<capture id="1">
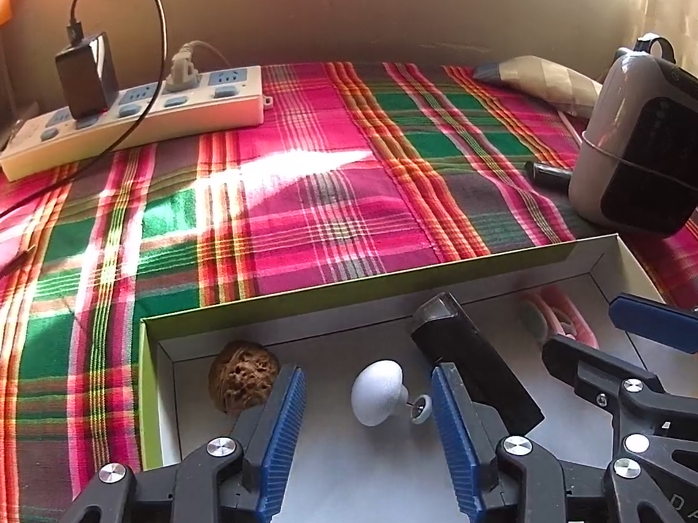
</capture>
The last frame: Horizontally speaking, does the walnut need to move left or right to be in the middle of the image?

Right

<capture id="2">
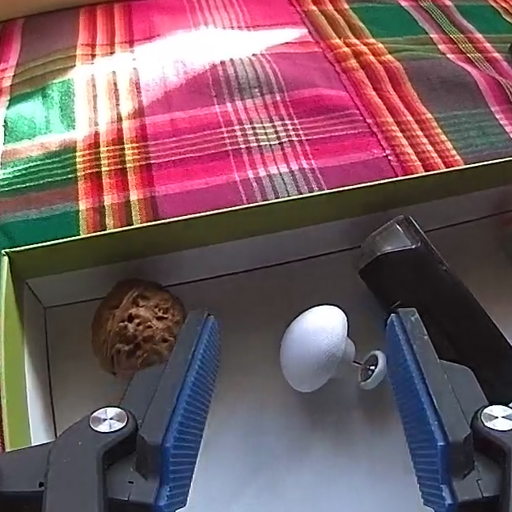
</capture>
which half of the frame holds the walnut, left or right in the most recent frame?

Left

